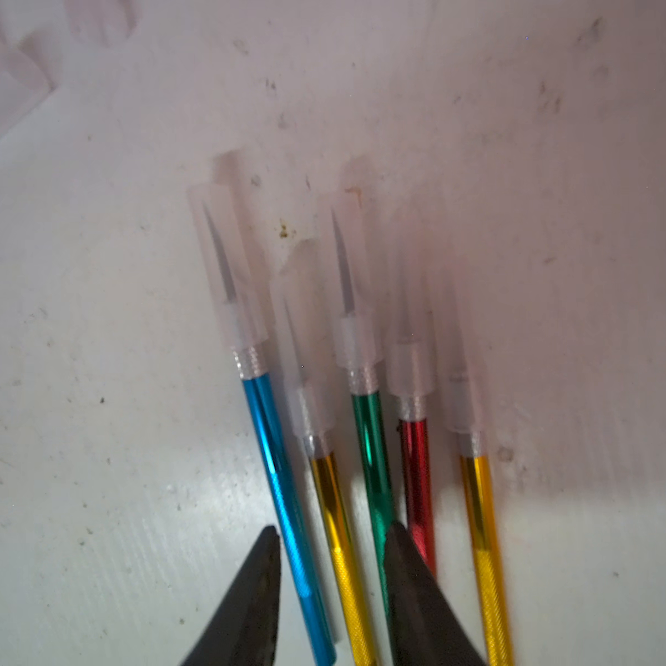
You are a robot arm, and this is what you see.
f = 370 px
(1) Estimate the distance from the camera to the translucent protective cap at [411, 376]. [cm] No need to be exact. Leave out the unit.
Solution: 10
(2) So how far away from us is the whitish protective cap at [237, 308] in this picture (cm)? No need to be exact. Leave out the unit.
Solution: 11
